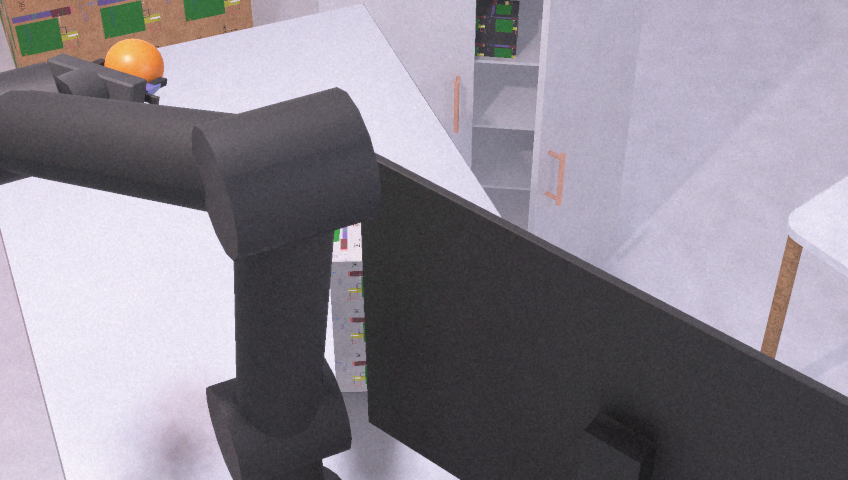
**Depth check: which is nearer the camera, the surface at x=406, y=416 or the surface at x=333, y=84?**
The surface at x=406, y=416.

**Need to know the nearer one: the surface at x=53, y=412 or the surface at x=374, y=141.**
The surface at x=53, y=412.

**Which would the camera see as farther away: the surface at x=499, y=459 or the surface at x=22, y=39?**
The surface at x=22, y=39.

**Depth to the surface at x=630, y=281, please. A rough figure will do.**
10 ft.

